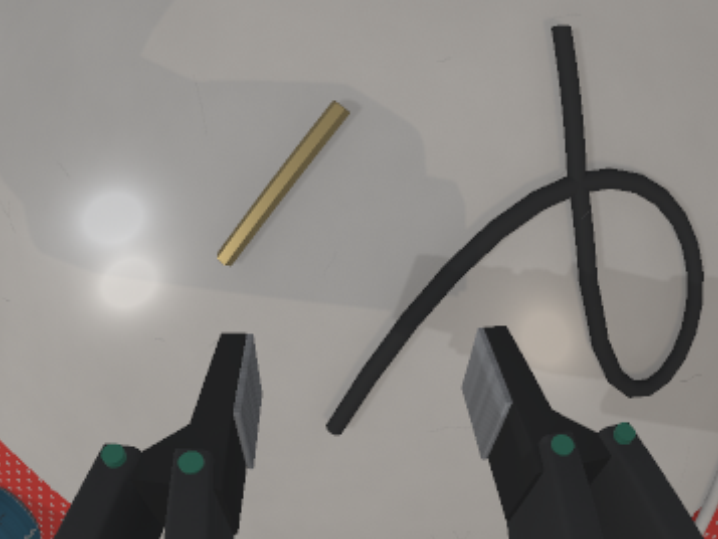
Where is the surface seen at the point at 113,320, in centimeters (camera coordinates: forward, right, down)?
(16.5, -10.0, 2.2)

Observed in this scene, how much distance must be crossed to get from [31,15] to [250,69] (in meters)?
0.11

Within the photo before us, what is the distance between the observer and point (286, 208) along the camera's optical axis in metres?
0.15

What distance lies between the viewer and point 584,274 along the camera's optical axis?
0.14m

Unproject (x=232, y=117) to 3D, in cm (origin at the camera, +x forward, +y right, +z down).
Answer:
(14.0, -4.2, -5.1)

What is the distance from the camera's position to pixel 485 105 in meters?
0.13

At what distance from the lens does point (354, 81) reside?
0.439ft

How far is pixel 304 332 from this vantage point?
15.8cm

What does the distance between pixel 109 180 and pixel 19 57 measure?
77 millimetres

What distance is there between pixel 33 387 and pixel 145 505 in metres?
0.17

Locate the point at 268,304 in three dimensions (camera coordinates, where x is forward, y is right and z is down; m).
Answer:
(0.156, -0.032, 0.012)

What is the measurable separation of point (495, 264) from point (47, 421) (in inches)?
8.91

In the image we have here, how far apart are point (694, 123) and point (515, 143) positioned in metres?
0.07

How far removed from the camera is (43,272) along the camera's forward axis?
6.45 inches

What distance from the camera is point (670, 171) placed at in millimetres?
130

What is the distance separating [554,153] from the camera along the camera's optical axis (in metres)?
0.13

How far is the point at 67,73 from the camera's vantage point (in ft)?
0.46
